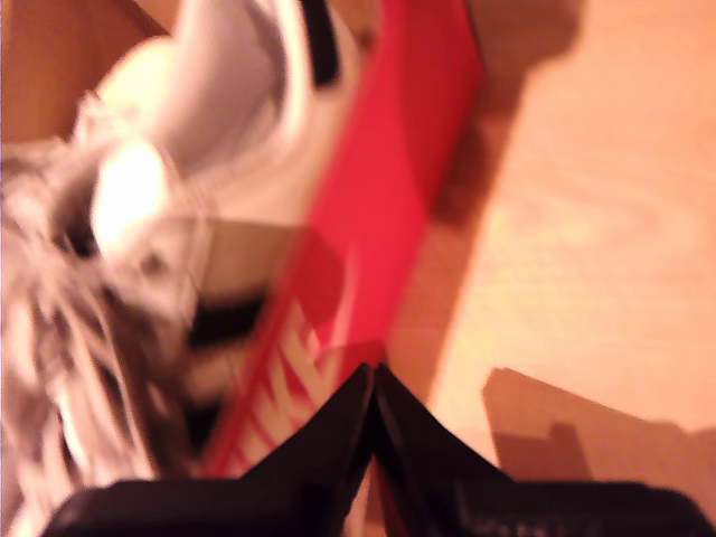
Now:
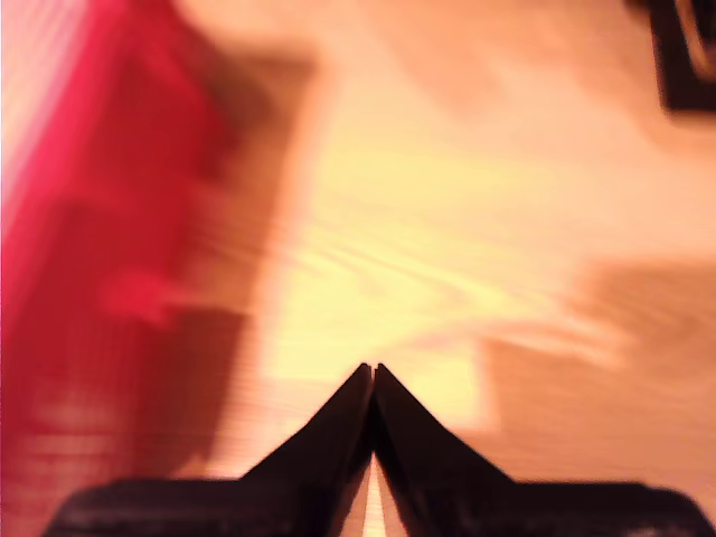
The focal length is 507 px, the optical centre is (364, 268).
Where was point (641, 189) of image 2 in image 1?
out of view
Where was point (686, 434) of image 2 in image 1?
out of view
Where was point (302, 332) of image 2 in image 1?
[567, 280]
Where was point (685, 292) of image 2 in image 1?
out of view
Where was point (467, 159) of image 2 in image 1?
out of view
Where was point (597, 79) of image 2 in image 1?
out of view
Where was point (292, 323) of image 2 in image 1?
[551, 269]
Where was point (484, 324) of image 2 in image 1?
out of view
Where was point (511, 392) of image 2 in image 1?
out of view
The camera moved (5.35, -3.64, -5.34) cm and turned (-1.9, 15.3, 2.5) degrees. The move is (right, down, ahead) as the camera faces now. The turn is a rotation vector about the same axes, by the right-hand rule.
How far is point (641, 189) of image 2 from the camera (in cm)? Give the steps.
In image 1: out of view, so can't triangulate
Depth by eye ≈ 25.0 cm
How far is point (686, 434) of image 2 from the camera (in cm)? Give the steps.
In image 1: out of view, so can't triangulate
Depth by eye ≈ 21.1 cm
